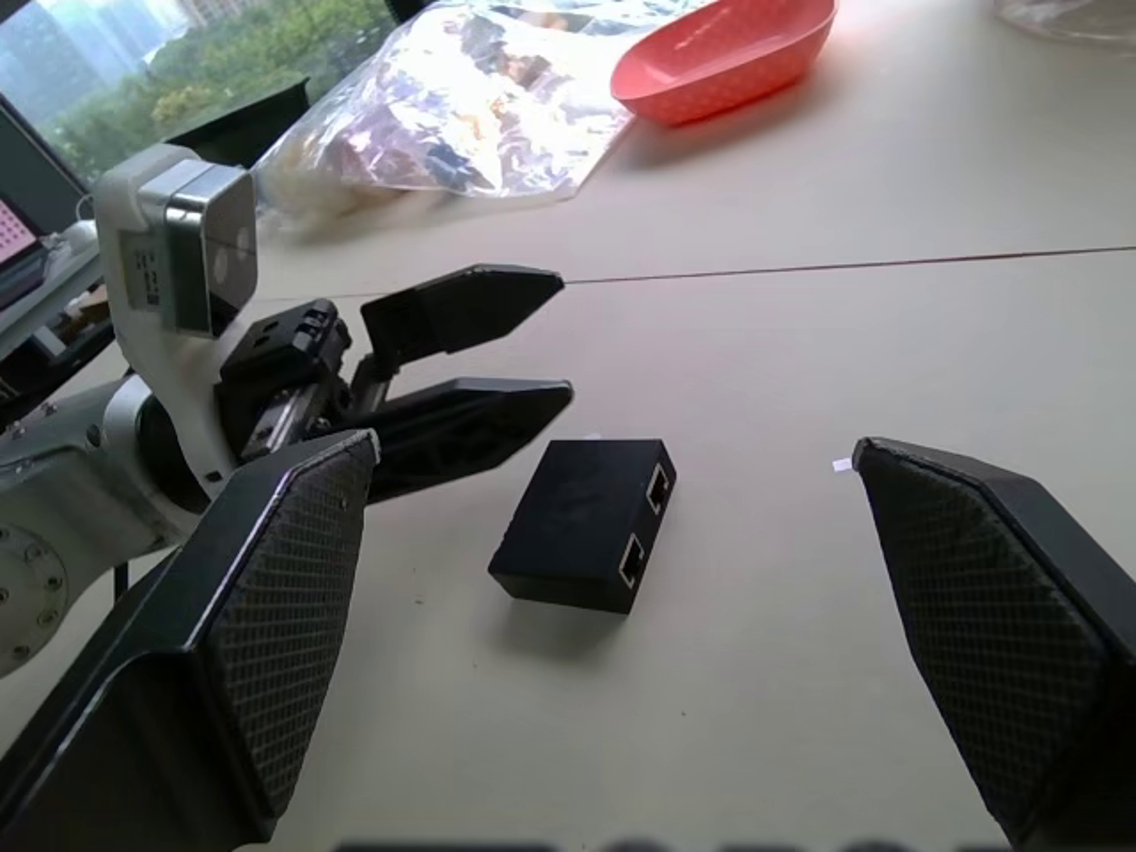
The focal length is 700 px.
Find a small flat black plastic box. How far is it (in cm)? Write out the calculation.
Pixel: (584, 520)
Endpoints: (554, 604), (611, 441)
Span in the image = sqrt((611 - 554)^2 + (604 - 441)^2) = 173 px
Real span ≈ 5.7 cm
Distance = focal length * real span / span in the image = 700 * 5.7 / 173 = 23.1 cm
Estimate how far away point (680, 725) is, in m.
0.174
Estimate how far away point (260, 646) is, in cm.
6.6
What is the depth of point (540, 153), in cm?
48.2
